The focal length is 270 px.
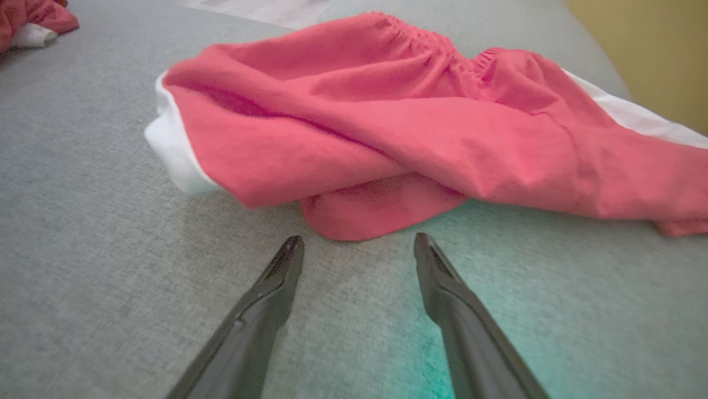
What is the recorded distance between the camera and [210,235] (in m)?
0.112

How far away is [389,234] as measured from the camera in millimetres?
120

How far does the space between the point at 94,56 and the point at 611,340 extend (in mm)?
349

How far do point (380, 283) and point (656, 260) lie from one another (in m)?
0.143

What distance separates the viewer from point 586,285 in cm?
11.6

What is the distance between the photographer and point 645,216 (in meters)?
0.130

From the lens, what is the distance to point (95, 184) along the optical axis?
4.80 inches

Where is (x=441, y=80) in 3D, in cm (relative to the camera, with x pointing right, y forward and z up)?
(5.3, 16.5, 8.6)

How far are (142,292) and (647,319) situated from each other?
203mm

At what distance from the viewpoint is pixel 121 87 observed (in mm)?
167

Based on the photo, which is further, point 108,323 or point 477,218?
point 477,218

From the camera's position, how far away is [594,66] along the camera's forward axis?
1.387 ft

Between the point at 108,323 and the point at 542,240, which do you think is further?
the point at 542,240

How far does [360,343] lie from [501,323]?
0.054m

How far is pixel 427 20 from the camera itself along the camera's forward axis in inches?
16.62

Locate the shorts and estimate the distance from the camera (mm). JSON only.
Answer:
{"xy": [420, 127], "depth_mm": 111}

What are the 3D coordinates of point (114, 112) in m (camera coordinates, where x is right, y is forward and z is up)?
(-0.138, 0.152, 0.063)
